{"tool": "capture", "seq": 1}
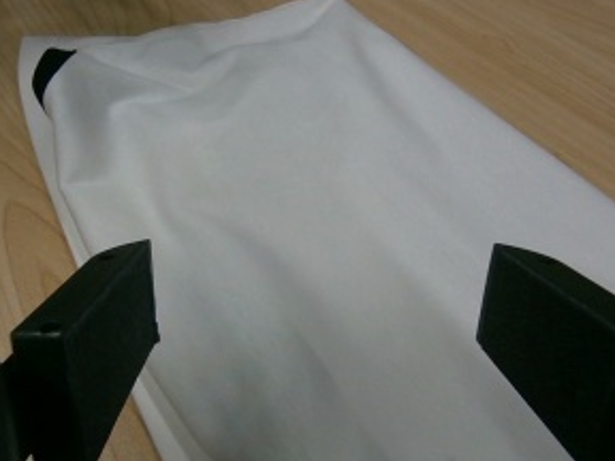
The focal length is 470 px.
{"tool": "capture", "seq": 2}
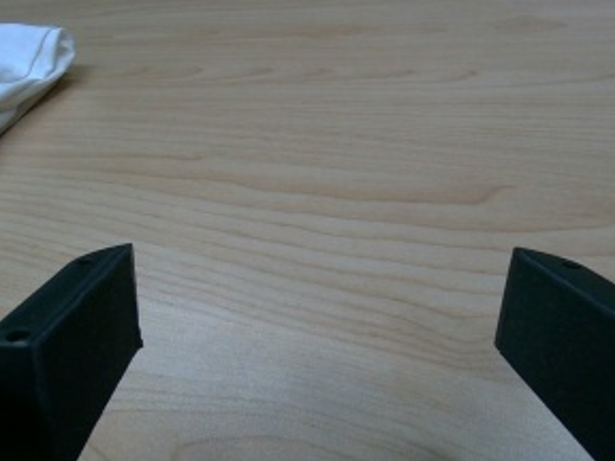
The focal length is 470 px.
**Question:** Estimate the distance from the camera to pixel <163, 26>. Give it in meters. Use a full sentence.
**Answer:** The distance between the lens and pixel <163, 26> is 0.377m.

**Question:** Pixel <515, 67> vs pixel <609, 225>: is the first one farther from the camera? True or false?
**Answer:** True.

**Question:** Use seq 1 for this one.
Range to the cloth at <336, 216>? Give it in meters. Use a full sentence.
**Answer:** The camera depth at the cloth at <336, 216> is 0.193m.

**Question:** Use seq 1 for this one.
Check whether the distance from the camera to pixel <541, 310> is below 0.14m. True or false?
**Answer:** True.

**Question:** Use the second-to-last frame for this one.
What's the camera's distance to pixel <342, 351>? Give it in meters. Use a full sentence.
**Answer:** The distance from the camera to pixel <342, 351> comes out to 0.157m.

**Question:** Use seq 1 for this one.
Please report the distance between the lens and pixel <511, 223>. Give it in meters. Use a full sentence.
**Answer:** The range from the camera to pixel <511, 223> is 0.201m.

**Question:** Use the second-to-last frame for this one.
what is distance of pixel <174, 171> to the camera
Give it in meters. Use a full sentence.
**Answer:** From the lens, pixel <174, 171> is about 0.195m away.

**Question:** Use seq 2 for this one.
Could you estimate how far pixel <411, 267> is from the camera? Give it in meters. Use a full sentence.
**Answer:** As far as I can tell, pixel <411, 267> is 0.160m from the camera.

